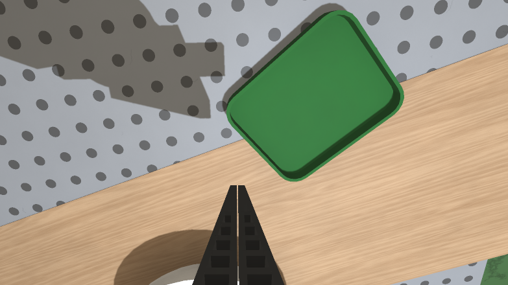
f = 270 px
distance, fingertips to the tray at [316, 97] = 10.2 cm
pixel [401, 142] left/right from fingers = right: 13.2 cm
pixel [401, 142] ahead of fingertips along the gripper's axis = 8.2 cm
